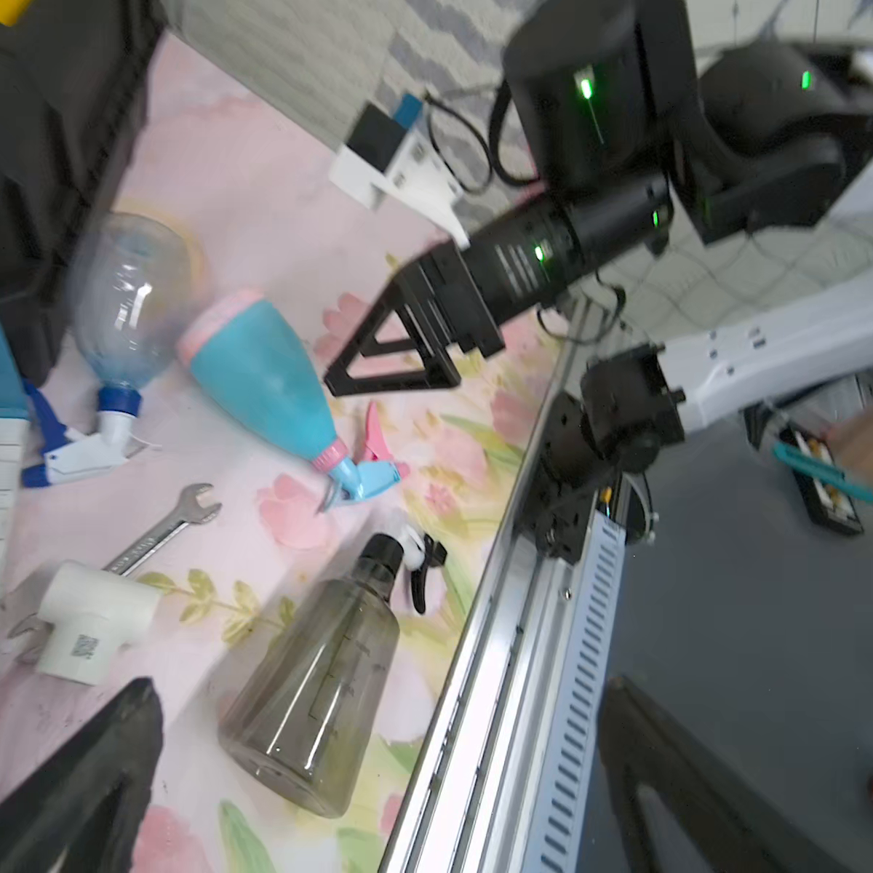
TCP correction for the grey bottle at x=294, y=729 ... Left 4.7 centimetres; down 17.7 centimetres
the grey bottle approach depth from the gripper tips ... 11.0 centimetres
